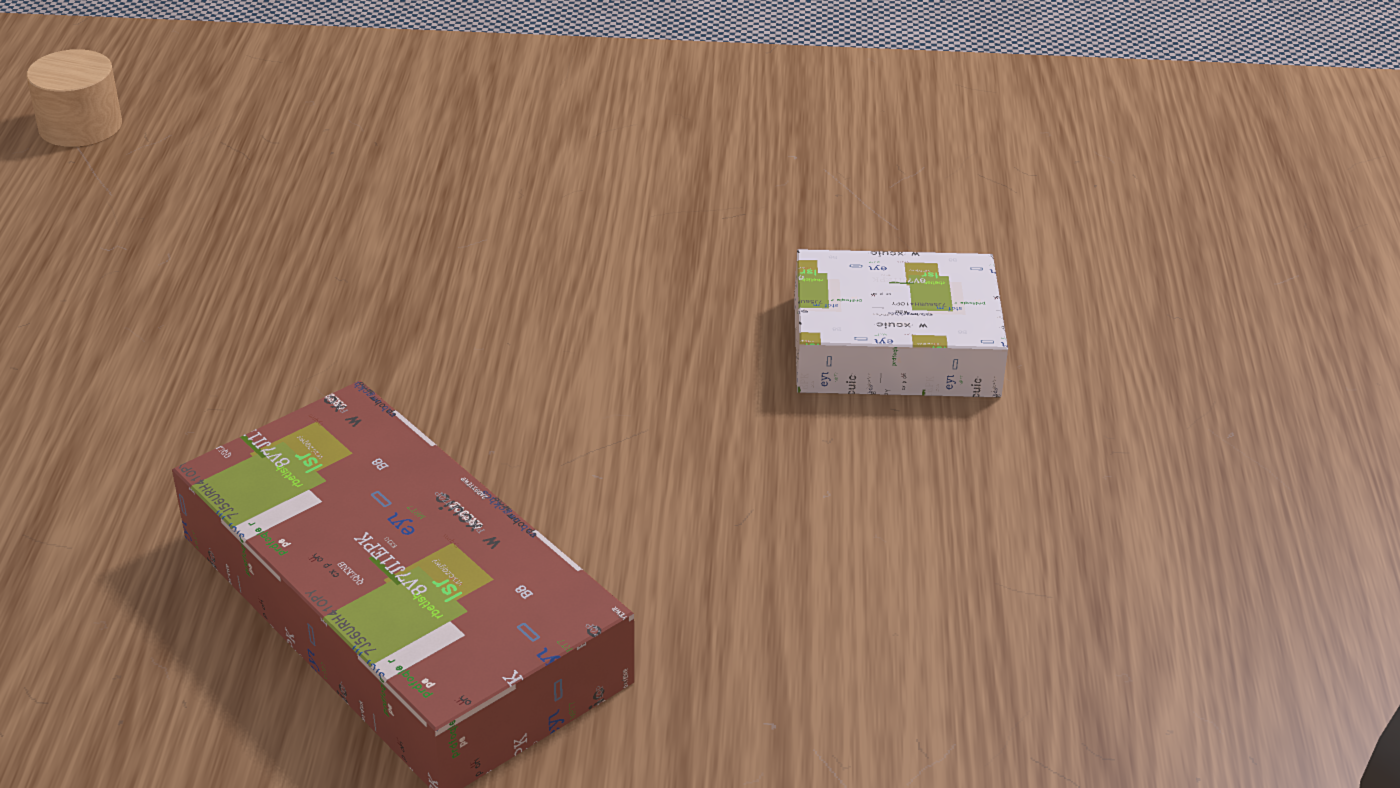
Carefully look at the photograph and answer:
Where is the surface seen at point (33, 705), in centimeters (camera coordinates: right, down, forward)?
(-24.4, 11.4, 74.6)

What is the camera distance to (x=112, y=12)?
114.25 inches

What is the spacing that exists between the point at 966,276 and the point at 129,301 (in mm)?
384

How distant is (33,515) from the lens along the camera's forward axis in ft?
2.710

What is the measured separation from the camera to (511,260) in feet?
3.186

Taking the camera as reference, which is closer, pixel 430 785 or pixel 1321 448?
pixel 430 785

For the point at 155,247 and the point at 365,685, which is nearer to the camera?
the point at 365,685

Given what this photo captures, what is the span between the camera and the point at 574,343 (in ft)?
3.021

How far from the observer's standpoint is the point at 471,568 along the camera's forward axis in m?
0.752

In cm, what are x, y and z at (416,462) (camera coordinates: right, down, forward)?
(-11.1, 2.7, 79.8)

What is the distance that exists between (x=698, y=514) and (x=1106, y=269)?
0.263 meters

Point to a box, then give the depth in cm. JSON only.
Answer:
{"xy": [406, 584], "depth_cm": 74.5}

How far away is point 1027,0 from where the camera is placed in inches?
116.92

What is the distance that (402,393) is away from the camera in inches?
35.08

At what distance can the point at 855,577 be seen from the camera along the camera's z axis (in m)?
0.805

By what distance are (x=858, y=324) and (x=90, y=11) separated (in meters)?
2.281

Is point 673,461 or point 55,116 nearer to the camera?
point 673,461
